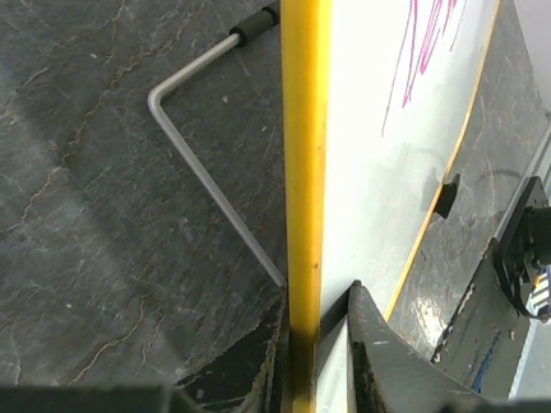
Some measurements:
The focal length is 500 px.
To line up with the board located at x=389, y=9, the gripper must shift right.
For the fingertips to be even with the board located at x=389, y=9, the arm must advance 14 millimeters.
